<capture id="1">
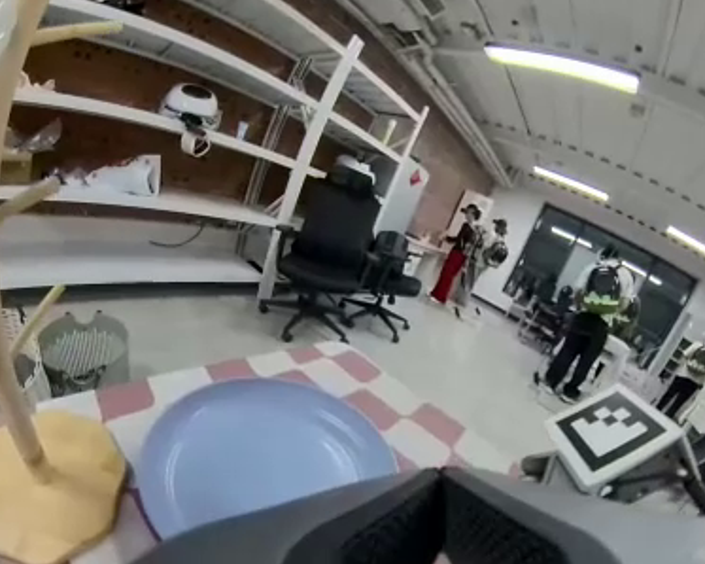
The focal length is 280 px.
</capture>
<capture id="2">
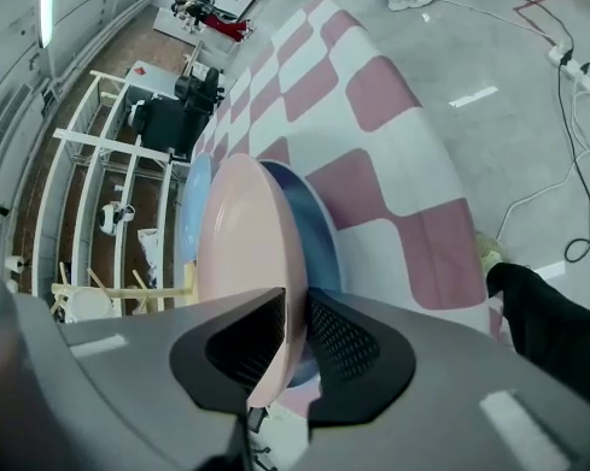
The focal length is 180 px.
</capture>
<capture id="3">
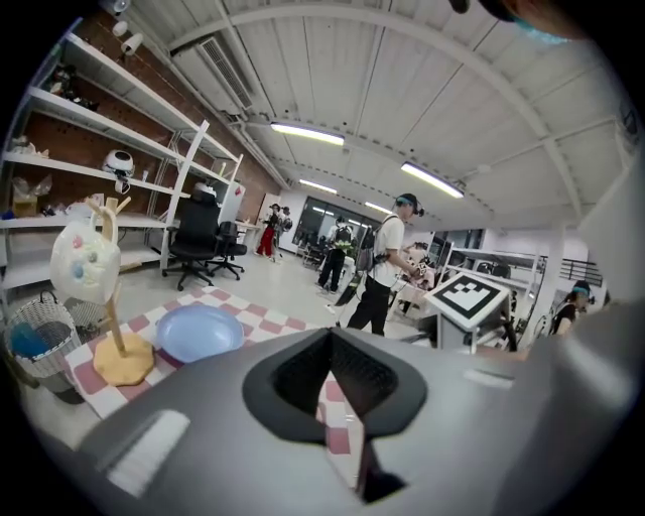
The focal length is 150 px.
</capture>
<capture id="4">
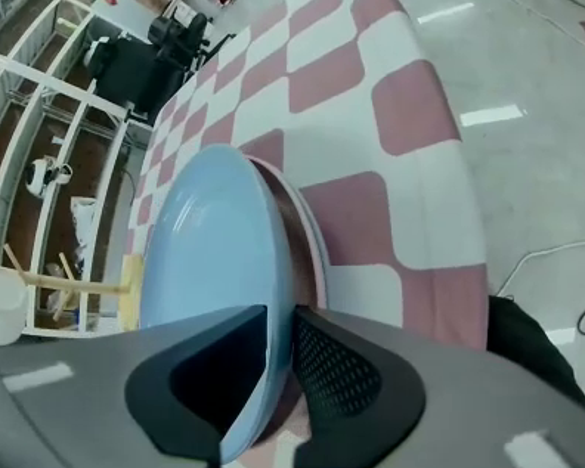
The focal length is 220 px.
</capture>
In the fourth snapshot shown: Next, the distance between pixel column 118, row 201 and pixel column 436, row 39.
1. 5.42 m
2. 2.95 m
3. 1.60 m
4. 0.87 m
2. 2.95 m
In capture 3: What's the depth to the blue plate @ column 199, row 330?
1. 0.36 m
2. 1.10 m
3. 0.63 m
1. 0.36 m
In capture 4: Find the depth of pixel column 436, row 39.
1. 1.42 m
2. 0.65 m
2. 0.65 m
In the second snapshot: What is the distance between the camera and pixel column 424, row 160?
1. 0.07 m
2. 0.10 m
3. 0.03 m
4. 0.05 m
2. 0.10 m
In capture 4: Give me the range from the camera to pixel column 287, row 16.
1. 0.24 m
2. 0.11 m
1. 0.24 m
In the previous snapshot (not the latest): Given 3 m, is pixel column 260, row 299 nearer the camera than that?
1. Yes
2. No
1. Yes
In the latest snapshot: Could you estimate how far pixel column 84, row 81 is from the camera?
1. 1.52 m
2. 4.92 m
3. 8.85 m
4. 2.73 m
1. 1.52 m
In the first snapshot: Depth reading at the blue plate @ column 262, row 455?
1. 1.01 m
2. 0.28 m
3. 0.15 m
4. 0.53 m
2. 0.28 m
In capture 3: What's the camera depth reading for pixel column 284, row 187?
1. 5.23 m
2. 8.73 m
1. 5.23 m
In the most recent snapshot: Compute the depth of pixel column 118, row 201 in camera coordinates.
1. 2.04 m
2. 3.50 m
1. 2.04 m
